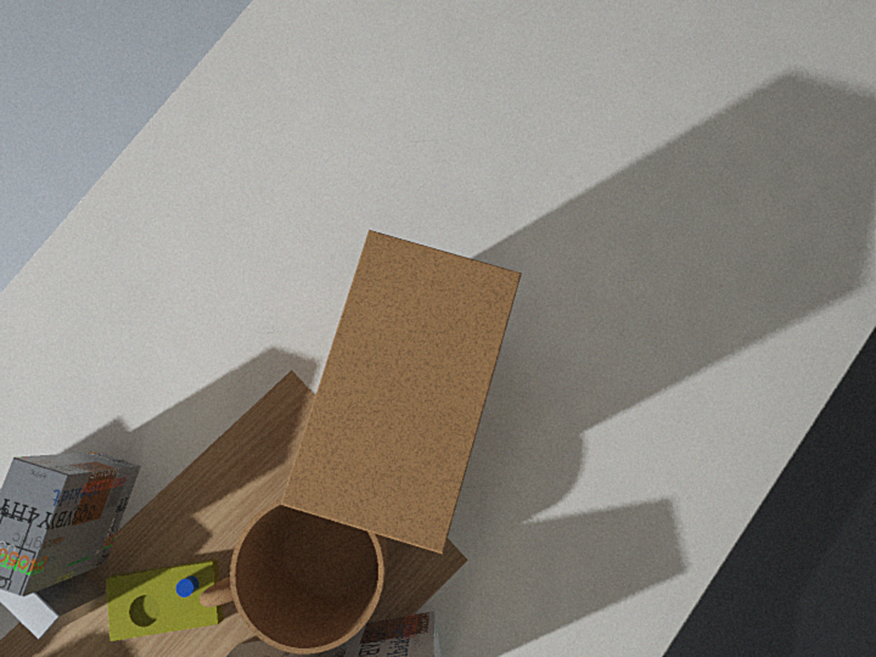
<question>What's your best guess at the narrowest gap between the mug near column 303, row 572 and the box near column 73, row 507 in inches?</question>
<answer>3.8 in</answer>
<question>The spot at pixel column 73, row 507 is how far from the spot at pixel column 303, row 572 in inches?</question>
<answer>6.9 in</answer>
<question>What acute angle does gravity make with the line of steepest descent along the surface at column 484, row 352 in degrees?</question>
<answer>90°</answer>
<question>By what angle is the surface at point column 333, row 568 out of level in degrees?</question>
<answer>0°</answer>
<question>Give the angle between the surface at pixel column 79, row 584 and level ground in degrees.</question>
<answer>90°</answer>
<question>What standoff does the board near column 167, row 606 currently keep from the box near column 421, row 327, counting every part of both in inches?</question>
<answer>4.6 in</answer>
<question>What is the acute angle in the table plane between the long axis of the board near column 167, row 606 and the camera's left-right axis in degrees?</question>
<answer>9°</answer>
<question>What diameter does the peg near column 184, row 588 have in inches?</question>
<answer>0.5 in</answer>
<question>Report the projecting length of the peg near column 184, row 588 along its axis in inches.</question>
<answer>0.5 in</answer>
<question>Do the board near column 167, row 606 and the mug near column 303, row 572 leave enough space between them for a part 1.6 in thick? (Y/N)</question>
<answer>N</answer>
